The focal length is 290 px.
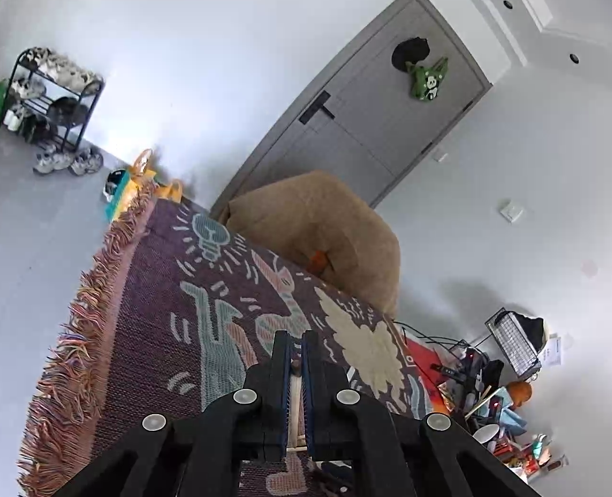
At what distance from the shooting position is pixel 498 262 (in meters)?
1.083

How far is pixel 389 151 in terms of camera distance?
1.757 m

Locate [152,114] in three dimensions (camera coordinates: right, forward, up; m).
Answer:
(-0.864, 1.382, 0.775)

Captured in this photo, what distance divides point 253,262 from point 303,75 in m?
1.321

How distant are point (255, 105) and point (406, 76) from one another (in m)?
0.909

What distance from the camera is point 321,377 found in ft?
0.291

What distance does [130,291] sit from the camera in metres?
0.289

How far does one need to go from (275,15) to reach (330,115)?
0.672 m

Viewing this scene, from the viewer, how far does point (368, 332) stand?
640 mm

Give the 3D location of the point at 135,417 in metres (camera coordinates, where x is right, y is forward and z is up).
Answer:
(-0.150, 0.196, -0.149)

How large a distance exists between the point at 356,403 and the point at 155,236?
386 mm

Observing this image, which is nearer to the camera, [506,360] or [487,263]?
[506,360]

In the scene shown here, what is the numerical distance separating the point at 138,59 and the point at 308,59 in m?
0.938

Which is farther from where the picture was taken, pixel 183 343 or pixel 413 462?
pixel 183 343

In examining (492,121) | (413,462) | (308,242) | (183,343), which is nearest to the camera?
(413,462)

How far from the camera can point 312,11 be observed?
1.185 meters

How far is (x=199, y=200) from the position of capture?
177.0cm

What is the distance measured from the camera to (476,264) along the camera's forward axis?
117.5 centimetres

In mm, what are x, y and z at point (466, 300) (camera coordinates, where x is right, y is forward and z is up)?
(703, 1136, -217)

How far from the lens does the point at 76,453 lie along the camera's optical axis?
131mm

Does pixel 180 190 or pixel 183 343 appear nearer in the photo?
pixel 183 343

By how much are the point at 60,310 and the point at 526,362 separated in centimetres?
160.6

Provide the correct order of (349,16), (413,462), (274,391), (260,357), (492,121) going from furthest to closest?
(492,121)
(349,16)
(260,357)
(274,391)
(413,462)
